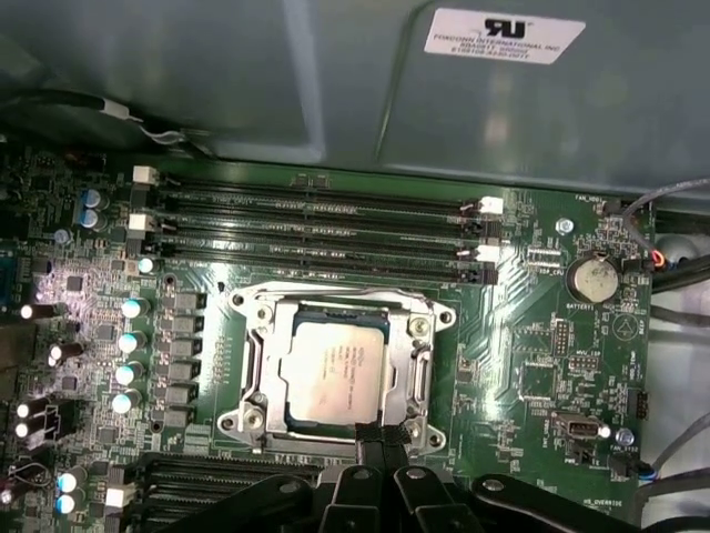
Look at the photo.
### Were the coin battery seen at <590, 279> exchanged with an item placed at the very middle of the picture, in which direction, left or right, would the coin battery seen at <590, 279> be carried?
left

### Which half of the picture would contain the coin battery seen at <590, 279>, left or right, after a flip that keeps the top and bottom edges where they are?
left

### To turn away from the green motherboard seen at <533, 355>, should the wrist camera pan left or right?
left

